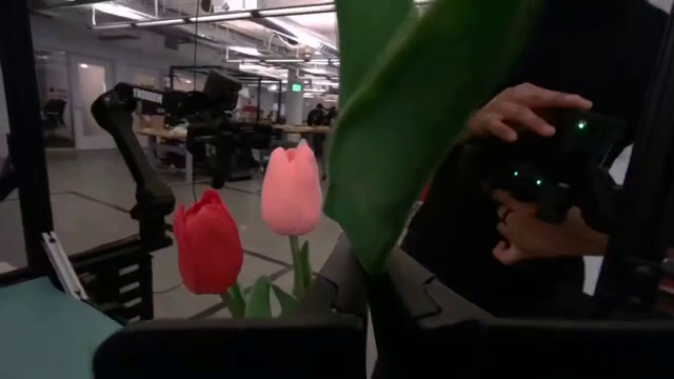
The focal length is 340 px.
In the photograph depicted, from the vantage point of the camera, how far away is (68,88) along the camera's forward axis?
507.4 cm

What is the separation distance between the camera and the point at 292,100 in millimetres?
5019

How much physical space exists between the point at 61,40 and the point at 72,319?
20.338 ft

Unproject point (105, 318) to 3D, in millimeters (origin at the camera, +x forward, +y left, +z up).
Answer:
(570, 394, -213)

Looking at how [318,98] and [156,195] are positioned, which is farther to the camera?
[318,98]

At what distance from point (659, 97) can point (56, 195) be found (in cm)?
523.0

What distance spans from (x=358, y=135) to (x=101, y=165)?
20.758 feet

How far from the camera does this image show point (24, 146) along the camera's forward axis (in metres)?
0.608

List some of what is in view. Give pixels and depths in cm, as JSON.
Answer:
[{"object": "red tulip", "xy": [209, 244], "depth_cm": 16.3}, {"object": "broad leaf", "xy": [422, 116], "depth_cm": 6.7}]

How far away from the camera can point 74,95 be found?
510.7 centimetres

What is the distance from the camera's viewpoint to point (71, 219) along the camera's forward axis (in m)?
3.341

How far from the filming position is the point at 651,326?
0.035 meters

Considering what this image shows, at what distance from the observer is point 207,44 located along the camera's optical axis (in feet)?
17.404

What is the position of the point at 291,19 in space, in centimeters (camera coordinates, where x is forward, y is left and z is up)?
(526.1, 74.3, 268.5)

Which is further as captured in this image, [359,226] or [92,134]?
[92,134]

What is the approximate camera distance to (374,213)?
7.9 cm

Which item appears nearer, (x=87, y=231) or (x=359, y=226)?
(x=359, y=226)

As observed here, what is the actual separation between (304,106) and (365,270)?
16.861 ft
